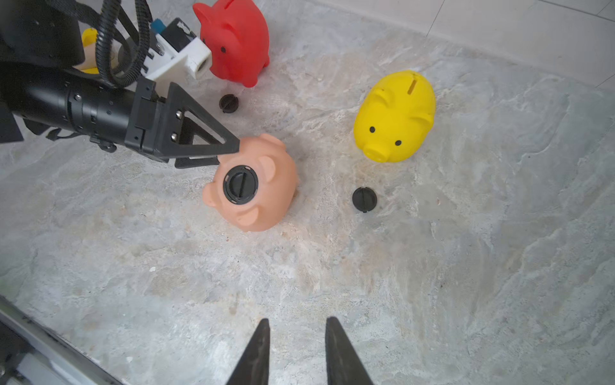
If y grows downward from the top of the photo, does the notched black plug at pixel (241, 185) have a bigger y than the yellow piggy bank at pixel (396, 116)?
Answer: Yes
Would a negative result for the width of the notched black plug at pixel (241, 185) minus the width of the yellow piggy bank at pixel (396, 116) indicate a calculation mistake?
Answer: No
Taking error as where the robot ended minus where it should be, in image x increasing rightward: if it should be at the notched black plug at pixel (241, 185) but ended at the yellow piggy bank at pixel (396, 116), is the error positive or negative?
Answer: Positive
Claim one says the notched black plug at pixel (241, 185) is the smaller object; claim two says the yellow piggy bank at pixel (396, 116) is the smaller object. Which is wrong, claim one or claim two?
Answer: Claim two
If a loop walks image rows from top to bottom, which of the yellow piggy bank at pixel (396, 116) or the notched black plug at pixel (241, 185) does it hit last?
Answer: The notched black plug
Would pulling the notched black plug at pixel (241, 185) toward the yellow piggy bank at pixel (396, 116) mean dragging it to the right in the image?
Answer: Yes
